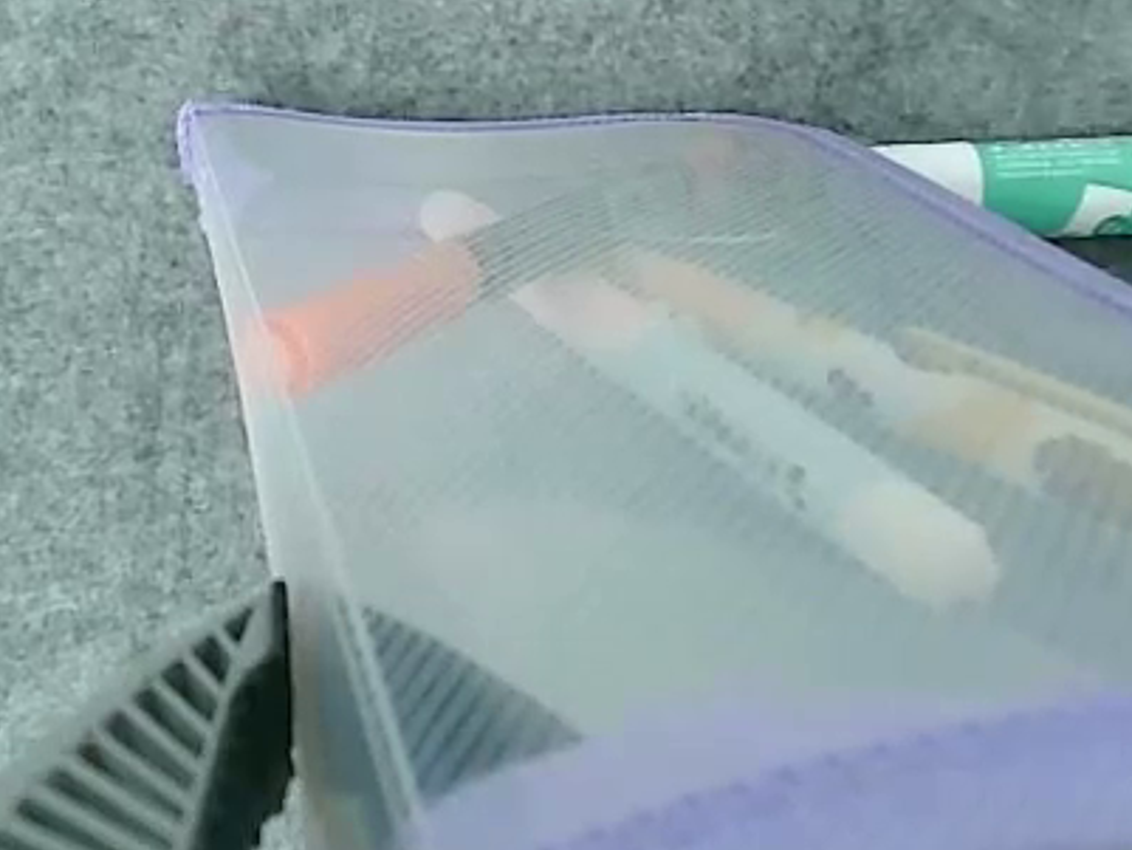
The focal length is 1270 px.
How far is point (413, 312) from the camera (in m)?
0.188
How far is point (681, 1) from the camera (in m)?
0.274
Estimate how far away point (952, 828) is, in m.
0.086
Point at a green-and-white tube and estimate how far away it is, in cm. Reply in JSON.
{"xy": [1119, 179], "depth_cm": 24.8}
